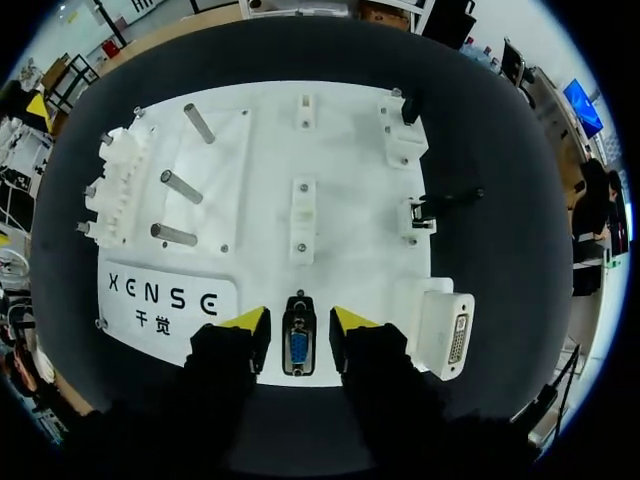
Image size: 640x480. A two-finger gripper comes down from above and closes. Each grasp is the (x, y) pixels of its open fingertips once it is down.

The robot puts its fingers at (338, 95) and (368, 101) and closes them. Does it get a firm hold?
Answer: No

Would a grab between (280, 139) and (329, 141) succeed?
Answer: No

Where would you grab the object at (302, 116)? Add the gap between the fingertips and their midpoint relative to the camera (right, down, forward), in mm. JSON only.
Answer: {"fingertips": [[283, 115], [328, 116]], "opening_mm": 36, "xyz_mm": [-2, -95, 151]}

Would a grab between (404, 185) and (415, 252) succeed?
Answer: Yes

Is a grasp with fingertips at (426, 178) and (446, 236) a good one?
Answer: Yes

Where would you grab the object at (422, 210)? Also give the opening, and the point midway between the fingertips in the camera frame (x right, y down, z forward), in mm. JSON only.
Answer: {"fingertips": [[431, 187], [442, 226]], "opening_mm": 30, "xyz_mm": [92, -19, 131]}

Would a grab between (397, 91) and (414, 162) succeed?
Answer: Yes

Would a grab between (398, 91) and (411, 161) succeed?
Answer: Yes

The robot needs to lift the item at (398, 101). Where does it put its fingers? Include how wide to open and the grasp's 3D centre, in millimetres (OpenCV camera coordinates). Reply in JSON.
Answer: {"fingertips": [[369, 110], [446, 137]], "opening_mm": 68, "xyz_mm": [77, -83, 129]}

